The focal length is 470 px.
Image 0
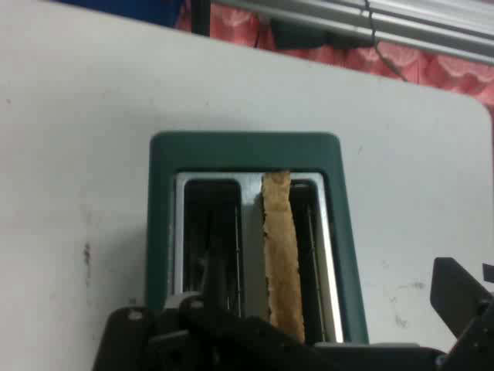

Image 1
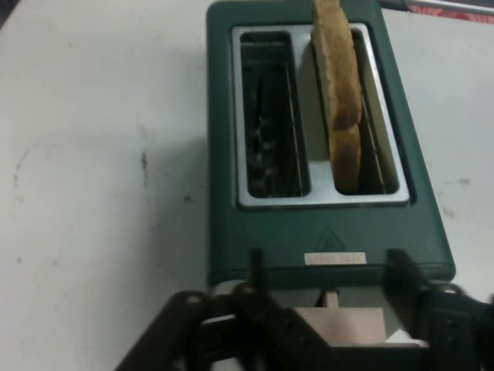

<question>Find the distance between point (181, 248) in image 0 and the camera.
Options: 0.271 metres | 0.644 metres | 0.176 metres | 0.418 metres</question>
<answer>0.271 metres</answer>
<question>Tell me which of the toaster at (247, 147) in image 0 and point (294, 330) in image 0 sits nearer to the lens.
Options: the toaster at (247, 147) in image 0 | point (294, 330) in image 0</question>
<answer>point (294, 330) in image 0</answer>
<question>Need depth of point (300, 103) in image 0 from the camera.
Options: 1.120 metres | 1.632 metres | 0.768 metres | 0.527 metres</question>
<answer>0.527 metres</answer>
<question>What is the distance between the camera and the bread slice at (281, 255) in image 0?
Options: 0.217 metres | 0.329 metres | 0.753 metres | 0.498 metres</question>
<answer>0.217 metres</answer>
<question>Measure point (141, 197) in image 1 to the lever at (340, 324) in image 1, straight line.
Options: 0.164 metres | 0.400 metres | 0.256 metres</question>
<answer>0.256 metres</answer>
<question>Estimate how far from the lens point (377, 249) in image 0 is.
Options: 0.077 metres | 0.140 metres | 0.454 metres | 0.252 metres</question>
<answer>0.454 metres</answer>
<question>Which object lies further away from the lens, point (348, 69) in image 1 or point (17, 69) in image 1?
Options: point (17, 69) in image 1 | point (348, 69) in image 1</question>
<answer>point (17, 69) in image 1</answer>
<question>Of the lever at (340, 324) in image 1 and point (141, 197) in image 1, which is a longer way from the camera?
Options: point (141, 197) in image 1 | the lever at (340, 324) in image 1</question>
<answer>point (141, 197) in image 1</answer>
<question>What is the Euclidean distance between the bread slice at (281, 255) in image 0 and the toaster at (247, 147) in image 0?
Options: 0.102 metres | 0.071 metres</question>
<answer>0.102 metres</answer>
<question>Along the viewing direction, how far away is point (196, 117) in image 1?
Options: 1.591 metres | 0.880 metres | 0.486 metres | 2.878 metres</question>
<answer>0.486 metres</answer>
